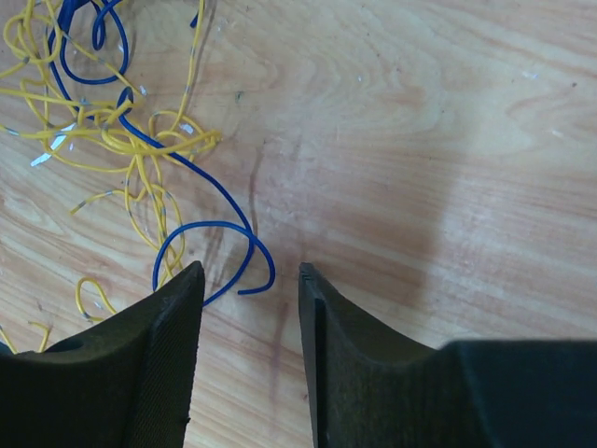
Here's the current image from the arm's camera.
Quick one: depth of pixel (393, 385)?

47 mm

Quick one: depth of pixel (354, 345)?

74 mm

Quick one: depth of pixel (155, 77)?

161 mm

